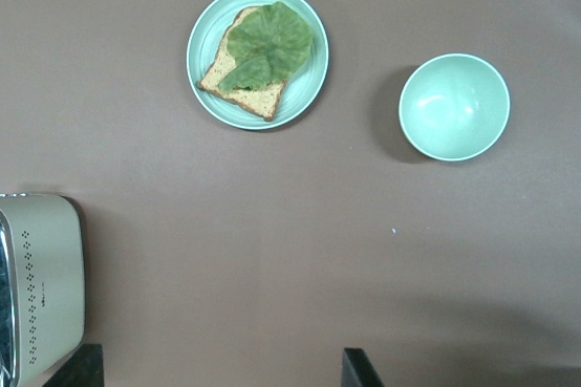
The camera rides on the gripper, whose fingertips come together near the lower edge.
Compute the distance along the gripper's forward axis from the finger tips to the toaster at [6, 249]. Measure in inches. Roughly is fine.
12 inches.
